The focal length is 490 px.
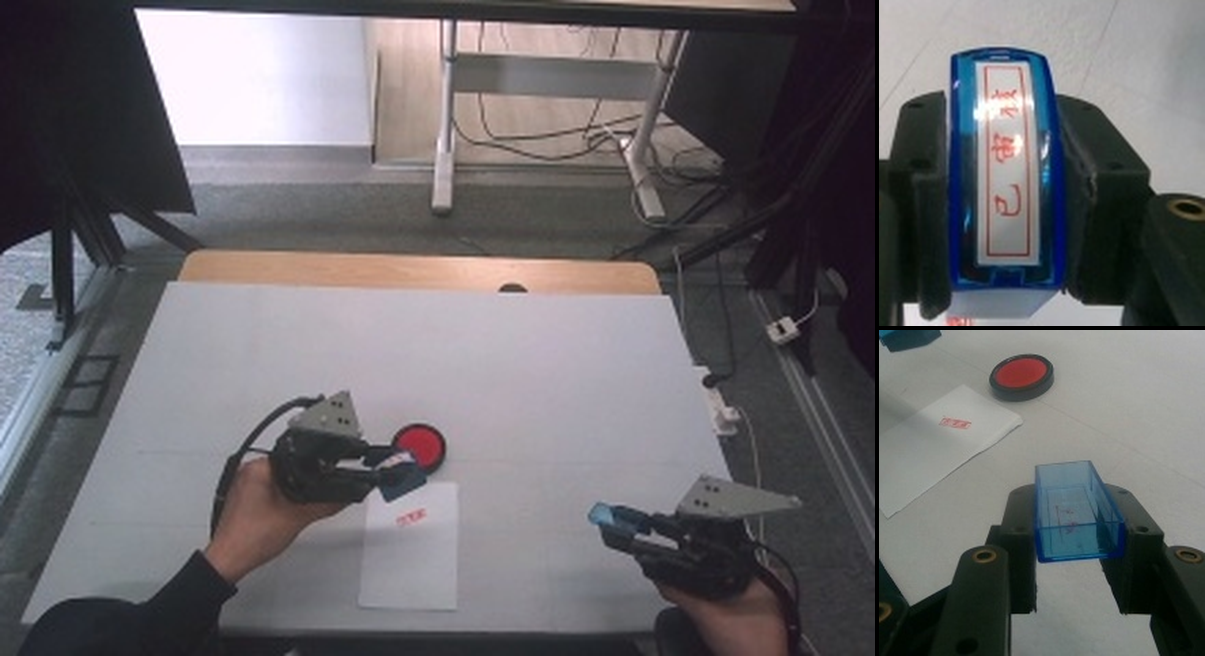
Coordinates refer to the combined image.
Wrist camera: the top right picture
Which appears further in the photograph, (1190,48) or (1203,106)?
(1190,48)

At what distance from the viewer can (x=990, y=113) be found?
0.095 m

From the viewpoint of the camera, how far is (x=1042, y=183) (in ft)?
0.311

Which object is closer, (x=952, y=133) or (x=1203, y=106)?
(x=952, y=133)

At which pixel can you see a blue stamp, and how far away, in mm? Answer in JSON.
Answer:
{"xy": [1001, 187], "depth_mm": 93}

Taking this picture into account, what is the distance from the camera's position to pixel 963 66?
0.323 ft

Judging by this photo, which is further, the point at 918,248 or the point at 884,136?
the point at 884,136

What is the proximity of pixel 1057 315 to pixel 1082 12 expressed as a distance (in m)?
0.203

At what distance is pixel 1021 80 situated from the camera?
3.91 inches

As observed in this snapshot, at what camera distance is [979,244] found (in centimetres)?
9.2

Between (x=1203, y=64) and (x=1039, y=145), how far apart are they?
26.3 cm

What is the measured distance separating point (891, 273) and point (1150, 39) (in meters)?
0.300

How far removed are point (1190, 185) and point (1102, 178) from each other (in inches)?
7.89

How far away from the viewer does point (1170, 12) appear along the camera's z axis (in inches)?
13.96

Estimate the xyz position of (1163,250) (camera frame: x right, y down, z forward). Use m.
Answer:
(0.017, 0.013, 0.072)

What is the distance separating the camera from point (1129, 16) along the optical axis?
34.0 cm

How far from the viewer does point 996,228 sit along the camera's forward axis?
3.64 inches

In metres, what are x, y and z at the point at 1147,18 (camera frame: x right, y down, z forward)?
(0.068, -0.095, 0.343)
